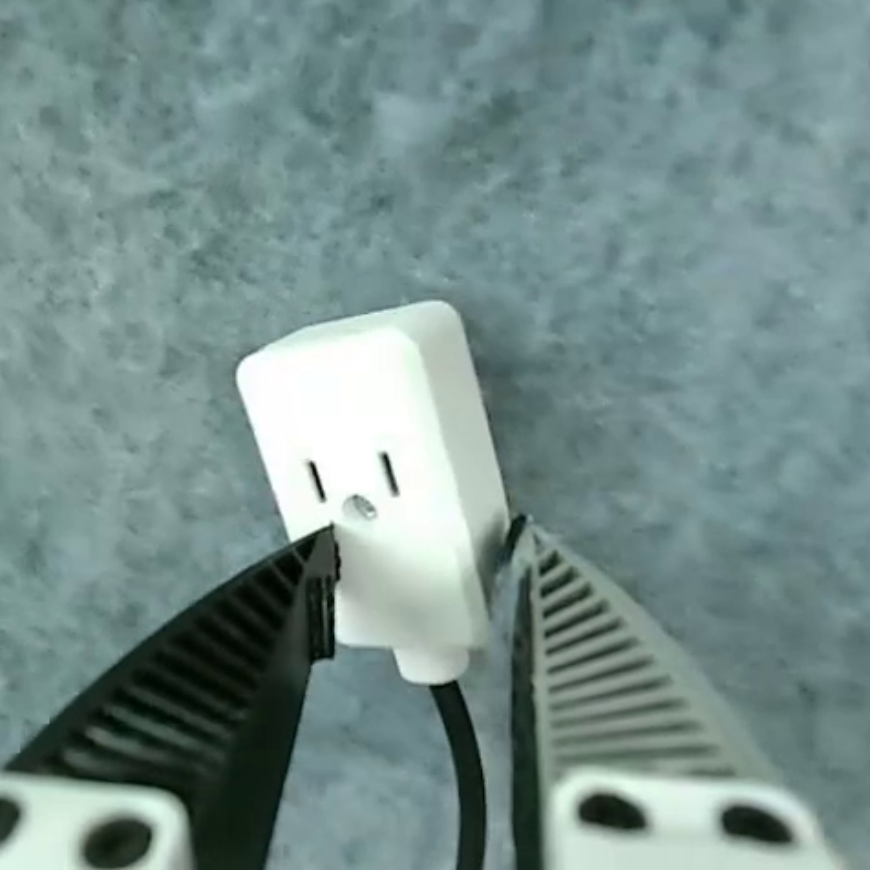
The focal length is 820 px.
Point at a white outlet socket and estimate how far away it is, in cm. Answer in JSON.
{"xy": [368, 443], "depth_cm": 11.6}
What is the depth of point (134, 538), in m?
0.143
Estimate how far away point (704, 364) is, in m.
0.120
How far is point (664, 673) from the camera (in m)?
0.093
